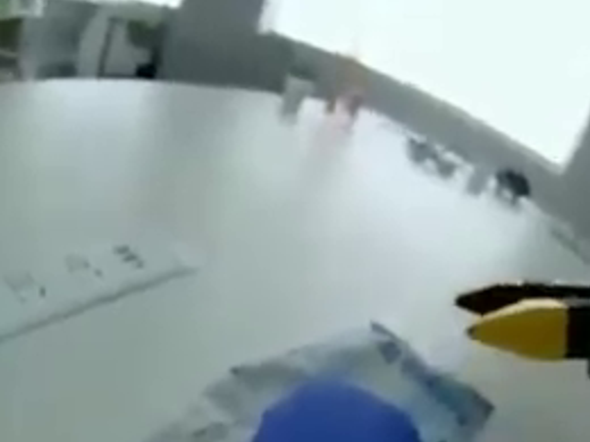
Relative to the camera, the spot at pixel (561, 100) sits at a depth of 191.2 cm.
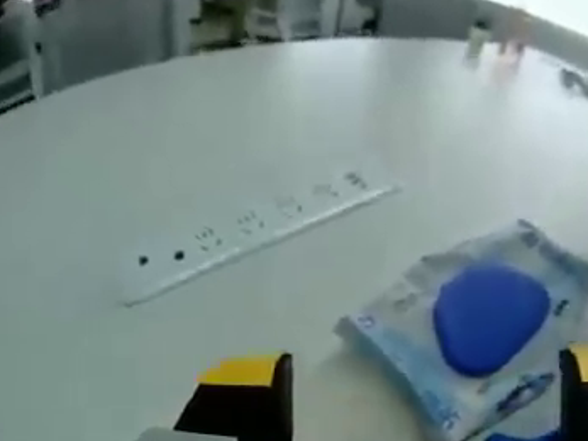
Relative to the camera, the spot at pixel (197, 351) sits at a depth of 23.0 cm.
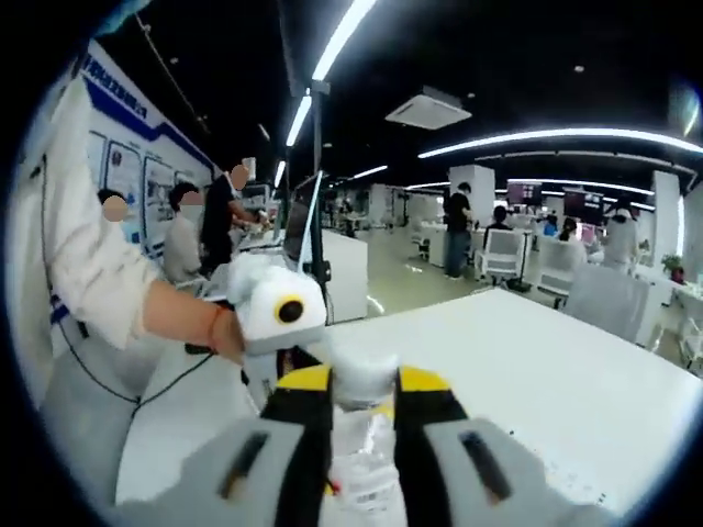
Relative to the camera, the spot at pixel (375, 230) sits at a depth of 569.7 cm.
